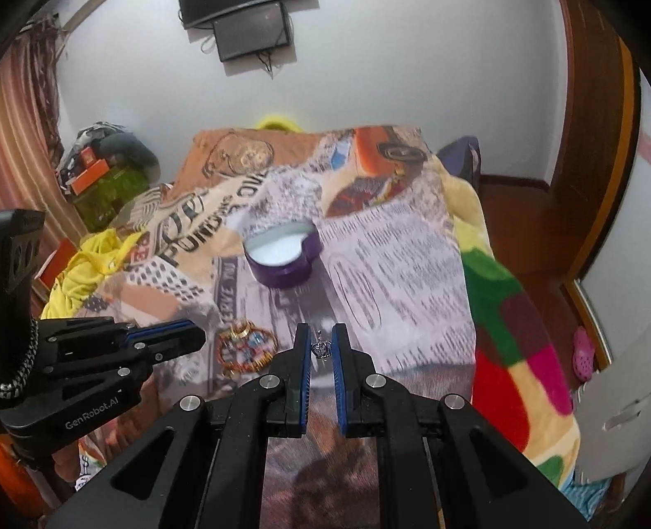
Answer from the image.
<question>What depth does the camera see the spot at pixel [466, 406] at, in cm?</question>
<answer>~6.1 cm</answer>
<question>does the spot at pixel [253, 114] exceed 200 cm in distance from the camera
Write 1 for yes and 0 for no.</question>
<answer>0</answer>
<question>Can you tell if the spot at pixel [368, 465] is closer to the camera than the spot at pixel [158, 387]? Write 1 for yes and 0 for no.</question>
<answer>1</answer>
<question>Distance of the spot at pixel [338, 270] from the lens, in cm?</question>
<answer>~29.9 cm</answer>
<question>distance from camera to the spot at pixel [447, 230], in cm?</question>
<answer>~33.5 cm</answer>
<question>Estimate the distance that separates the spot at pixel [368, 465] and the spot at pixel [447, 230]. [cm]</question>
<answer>~31.2 cm</answer>
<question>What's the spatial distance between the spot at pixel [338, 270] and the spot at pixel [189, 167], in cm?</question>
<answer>~64.6 cm</answer>
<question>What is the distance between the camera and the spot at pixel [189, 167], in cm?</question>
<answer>~66.6 cm</answer>
